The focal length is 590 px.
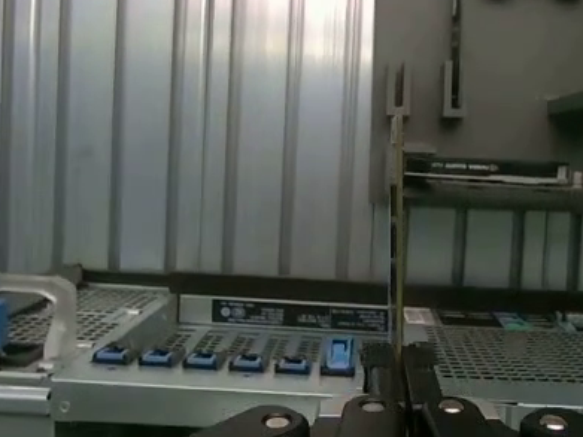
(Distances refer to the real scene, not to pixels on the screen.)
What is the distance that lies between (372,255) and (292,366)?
5.95 inches

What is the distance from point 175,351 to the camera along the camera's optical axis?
278 mm

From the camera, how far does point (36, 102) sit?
1.374ft

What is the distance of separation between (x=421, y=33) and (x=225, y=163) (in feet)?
0.52

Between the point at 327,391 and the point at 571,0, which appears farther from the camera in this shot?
the point at 571,0

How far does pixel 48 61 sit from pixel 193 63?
101mm

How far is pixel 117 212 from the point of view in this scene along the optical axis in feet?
1.37

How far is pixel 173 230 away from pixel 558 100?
0.27m

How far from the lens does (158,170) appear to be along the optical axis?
0.41 m

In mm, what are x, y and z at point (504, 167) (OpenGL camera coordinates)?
(116, 27, -309)

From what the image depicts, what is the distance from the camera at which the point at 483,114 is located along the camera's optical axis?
374mm

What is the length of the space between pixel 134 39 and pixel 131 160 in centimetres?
8.2

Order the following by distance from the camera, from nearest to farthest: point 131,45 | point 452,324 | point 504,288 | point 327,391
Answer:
point 327,391, point 452,324, point 504,288, point 131,45

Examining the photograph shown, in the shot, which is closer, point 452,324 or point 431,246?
point 452,324

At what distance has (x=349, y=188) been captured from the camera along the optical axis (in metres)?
0.40

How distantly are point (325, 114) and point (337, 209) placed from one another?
2.57 inches

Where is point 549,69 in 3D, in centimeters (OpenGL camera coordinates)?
(17.0, 9.8, -36.7)

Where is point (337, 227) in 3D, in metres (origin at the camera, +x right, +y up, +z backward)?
(0.032, -0.006, -0.401)

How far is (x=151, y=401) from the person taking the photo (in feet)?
0.82

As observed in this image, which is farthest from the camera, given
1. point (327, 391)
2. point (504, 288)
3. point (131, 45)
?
point (131, 45)

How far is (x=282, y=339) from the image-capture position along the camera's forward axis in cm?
36.8

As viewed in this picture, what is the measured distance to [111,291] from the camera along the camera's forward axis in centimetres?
40.6

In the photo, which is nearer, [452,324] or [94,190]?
[452,324]
